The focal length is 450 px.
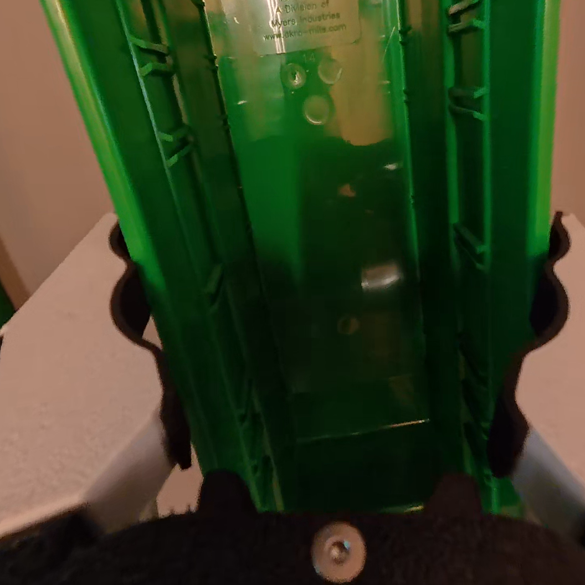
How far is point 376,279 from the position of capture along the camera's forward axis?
20.1 centimetres

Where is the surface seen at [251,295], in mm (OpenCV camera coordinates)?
(-15, -1, 188)

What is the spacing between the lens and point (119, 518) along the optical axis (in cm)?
7.0

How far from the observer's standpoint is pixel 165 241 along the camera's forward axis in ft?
0.384

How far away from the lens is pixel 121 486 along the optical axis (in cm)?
6.9

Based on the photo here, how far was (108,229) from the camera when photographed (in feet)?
0.383

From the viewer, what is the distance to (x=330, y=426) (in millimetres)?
239

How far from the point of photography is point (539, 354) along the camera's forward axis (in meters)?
0.076

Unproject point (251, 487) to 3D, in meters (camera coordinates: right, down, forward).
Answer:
(-0.013, 0.067, 0.171)

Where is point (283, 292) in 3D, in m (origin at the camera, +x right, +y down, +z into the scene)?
(-0.002, -0.002, 0.207)

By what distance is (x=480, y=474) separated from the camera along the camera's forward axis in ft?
0.554

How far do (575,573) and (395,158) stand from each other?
0.155 meters

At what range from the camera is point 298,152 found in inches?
6.99
